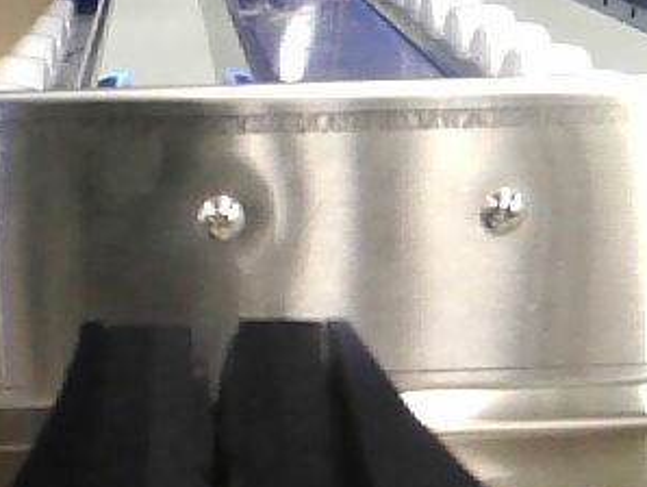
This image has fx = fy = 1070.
How far back from the lens is point (235, 383)?
Options: 103 millimetres | 57 millimetres
103 millimetres
is point (111, 353) behind point (470, 33) depth-wise
Options: Yes | No
No
From the viewpoint of this shot, is point (257, 198) under 400 millimetres away?
Options: Yes | No
Yes
Quick one: depth of point (430, 242)?
Options: 220 millimetres | 449 millimetres
220 millimetres
What's the as-the-crow-flies distance from point (235, 383) to point (79, 403)?
Options: 66 millimetres | 15 millimetres | 31 millimetres | 141 millimetres
15 millimetres
How much distance lies between point (257, 198) and point (59, 440), point to point?
Options: 584 millimetres | 123 millimetres | 268 millimetres
123 millimetres
What's the depth to point (59, 440)?
Options: 92 millimetres | 181 millimetres
92 millimetres
